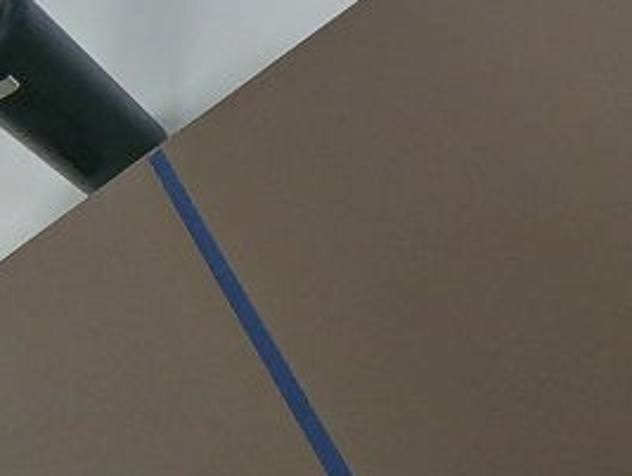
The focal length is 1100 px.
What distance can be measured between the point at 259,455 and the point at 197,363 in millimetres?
65

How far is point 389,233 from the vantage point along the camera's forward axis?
586 millimetres

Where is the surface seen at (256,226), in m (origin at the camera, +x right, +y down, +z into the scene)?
(-0.032, -0.007, 0.621)

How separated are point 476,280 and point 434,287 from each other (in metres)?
0.02

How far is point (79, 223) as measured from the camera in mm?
669

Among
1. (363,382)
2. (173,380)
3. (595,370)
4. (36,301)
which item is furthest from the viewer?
(36,301)

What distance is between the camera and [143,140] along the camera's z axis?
29.72 inches

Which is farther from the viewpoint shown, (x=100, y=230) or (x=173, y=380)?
(x=100, y=230)

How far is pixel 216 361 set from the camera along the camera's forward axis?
1.953ft

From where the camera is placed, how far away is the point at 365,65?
0.64m

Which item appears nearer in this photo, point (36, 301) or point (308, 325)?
point (308, 325)

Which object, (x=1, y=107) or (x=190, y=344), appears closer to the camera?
(x=190, y=344)

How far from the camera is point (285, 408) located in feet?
1.87

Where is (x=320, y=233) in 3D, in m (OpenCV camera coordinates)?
(0.003, -0.003, 0.603)

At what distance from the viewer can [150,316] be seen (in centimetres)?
62.3

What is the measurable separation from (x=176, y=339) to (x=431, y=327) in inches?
5.64

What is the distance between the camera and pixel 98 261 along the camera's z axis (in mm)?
652

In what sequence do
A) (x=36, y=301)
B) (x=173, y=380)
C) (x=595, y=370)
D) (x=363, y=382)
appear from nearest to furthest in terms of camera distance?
1. (x=595, y=370)
2. (x=363, y=382)
3. (x=173, y=380)
4. (x=36, y=301)

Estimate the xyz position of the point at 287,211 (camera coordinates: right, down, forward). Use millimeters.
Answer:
(-15, -15, 617)

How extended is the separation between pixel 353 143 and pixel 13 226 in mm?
319

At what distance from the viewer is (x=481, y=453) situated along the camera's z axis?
51.9 centimetres

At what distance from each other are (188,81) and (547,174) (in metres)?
0.35

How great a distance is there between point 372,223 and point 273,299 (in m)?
0.07
